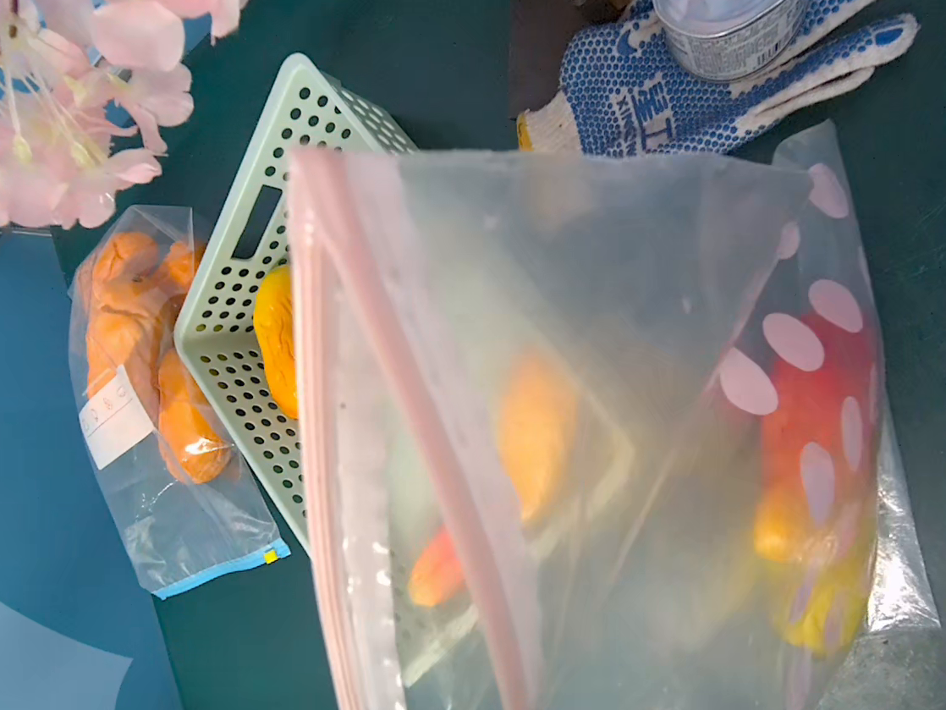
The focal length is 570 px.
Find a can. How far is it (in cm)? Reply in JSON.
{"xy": [722, 48], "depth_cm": 28.1}
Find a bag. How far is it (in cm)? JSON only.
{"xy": [185, 503], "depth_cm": 53.6}
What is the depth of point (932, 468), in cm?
30.2
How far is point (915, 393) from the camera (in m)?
0.301
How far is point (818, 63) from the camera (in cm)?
28.8
